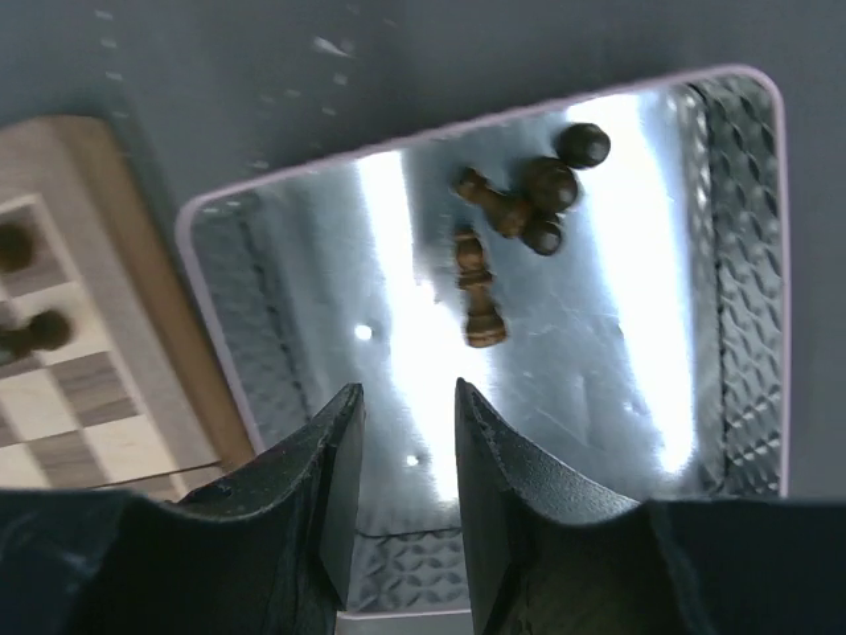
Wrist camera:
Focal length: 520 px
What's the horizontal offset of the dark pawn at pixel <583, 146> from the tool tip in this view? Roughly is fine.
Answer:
right by 5 centimetres
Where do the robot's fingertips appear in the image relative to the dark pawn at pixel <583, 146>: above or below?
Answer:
below
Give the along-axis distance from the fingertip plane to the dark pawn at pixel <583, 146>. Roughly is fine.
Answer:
6 centimetres
